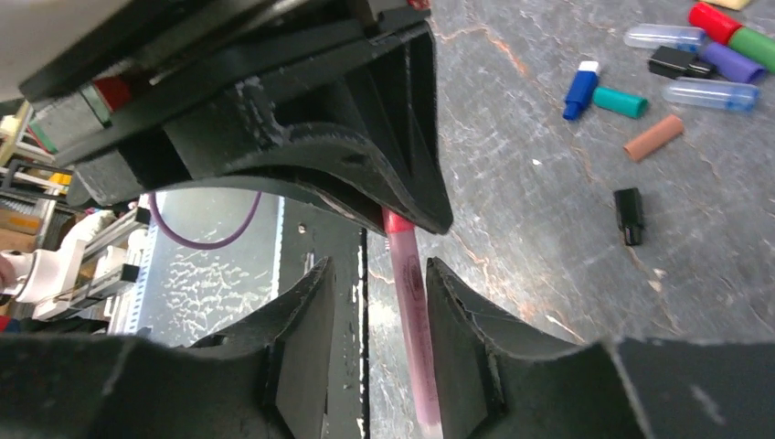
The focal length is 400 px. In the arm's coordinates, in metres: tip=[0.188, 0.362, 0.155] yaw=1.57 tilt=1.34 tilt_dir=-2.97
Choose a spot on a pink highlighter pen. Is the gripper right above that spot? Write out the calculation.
Pink highlighter pen: pixel (402, 241)
Spot straight below the gripper: (381, 265)
Gap right in the picture ≈ 0.006 m
Gap up in the picture ≈ 0.009 m
Picture right, in the arm's axes = (cos(yaw), sin(yaw)) = (cos(1.57), sin(1.57)) = (0.001, 1.000)
Picture up, in the arm's axes = (-sin(yaw), cos(yaw)) = (-1.000, 0.001)
Move = gap right × picture right + gap up × picture up = 0.006 × (0.001, 1.000) + 0.009 × (-1.000, 0.001) = (-0.009, 0.006) m
New position = tip + move = (0.188, 0.362) + (-0.009, 0.006) = (0.179, 0.368) m
Distance to move = √((-0.009)² + 0.006²) = 0.011 m
Lined up (within 0.02 m)? 0.011 < 0.02, so yes
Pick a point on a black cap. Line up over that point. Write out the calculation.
Black cap: pixel (674, 63)
Spot straight below the gripper: (381, 265)
Gap right in the picture ≈ 0.119 m
Gap up in the picture ≈ 0.137 m
Picture right, in the arm's axes = (cos(yaw), sin(yaw)) = (cos(1.57), sin(1.57)) = (0.001, 1.000)
Picture up, in the arm's axes = (-sin(yaw), cos(yaw)) = (-1.000, 0.001)
Move = gap right × picture right + gap up × picture up = 0.119 × (0.001, 1.000) + 0.137 × (-1.000, 0.001) = (-0.137, 0.119) m
New position = tip + move = (0.188, 0.362) + (-0.137, 0.119) = (0.051, 0.481) m
Distance to move = √((-0.137)² + 0.119²) = 0.181 m
Lined up already (within 0.02 m)? 0.181 ≥ 0.02, so no
